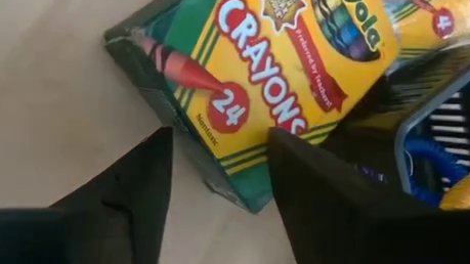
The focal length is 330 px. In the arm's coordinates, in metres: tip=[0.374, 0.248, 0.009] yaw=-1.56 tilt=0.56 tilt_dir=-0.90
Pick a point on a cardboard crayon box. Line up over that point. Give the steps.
Cardboard crayon box: pixel (259, 48)
Where the gripper would land: (226, 140)
Gap right in the image ≈ 0.009 m
Gap up in the image ≈ 0.030 m
Image right, in the arm's axes = (cos(yaw), sin(yaw)) = (cos(-1.56), sin(-1.56)) = (0.011, -1.000)
Image up, in the arm's axes = (-sin(yaw), cos(yaw)) = (1.000, 0.011)
Move = gap right × image right + gap up × image up = 0.009 × (0.011, -1.000) + 0.030 × (1.000, 0.011) = (0.030, -0.009) m
New position = tip + move = (0.374, 0.248) + (0.030, -0.009) = (0.404, 0.239) m
Length of the move = √(0.030² + (-0.009)²) = 0.031 m
Lined up to begin with (within 0.02 m)? 0.031 ≥ 0.02, so no
